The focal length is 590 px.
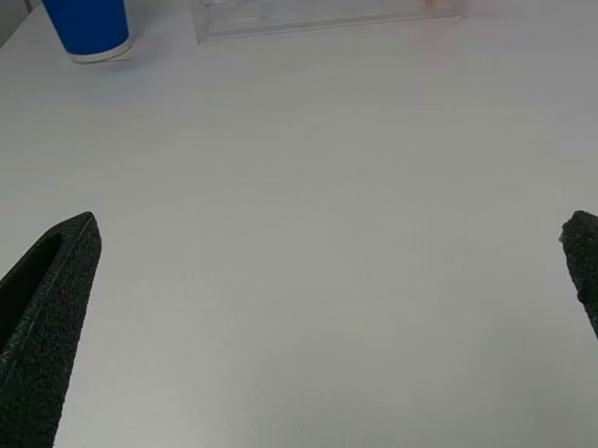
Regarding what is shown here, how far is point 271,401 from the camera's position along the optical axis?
0.815 ft

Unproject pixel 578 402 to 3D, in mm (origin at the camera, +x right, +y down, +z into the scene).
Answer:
(112, 72, 235)

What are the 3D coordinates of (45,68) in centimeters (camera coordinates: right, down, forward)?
(-23.0, -14.0, 53.1)

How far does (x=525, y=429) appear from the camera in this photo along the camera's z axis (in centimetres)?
22.9

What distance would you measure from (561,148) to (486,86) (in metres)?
0.088

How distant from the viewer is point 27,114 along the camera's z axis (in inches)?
18.44

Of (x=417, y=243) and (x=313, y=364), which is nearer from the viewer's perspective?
(x=313, y=364)

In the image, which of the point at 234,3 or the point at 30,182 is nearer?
the point at 30,182

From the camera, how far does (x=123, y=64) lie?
1.713 ft

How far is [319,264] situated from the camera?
0.308m

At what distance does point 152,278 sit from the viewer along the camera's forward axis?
1.021ft

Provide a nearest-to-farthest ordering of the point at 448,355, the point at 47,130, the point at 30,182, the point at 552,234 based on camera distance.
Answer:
the point at 448,355 < the point at 552,234 < the point at 30,182 < the point at 47,130

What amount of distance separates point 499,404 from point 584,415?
0.032 meters

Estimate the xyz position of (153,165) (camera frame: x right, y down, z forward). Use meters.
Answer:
(-0.097, -0.039, 0.392)

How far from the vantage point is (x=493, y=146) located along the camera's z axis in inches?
14.63

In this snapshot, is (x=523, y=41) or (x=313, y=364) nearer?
(x=313, y=364)

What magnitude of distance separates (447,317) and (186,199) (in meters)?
0.173

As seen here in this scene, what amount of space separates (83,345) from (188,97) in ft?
0.789

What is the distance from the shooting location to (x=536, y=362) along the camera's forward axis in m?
0.251

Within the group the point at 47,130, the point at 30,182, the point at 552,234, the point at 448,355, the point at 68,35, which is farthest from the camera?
the point at 68,35

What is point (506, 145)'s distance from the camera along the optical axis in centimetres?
37.2

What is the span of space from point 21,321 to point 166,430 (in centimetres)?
17.0

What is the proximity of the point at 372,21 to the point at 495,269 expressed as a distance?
1.044 feet
